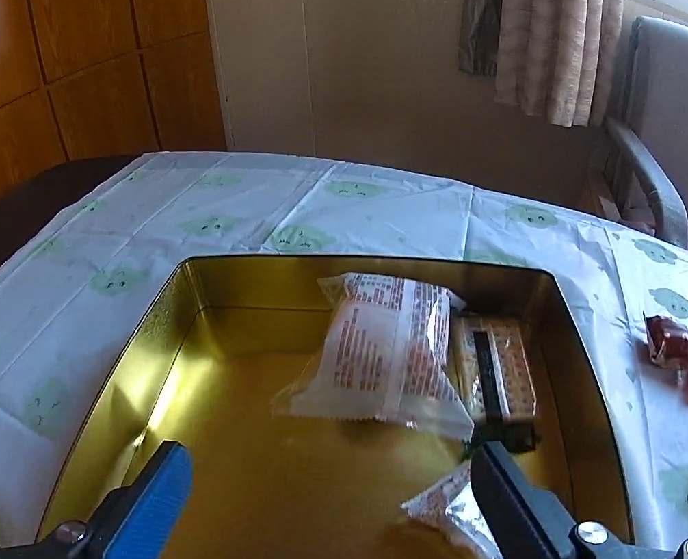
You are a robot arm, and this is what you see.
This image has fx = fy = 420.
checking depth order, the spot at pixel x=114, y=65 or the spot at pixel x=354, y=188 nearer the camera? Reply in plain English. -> The spot at pixel x=354, y=188 is nearer.
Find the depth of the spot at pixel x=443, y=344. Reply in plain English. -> Its depth is about 232 mm.
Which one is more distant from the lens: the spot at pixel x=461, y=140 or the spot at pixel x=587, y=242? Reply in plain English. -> The spot at pixel x=461, y=140, by depth.
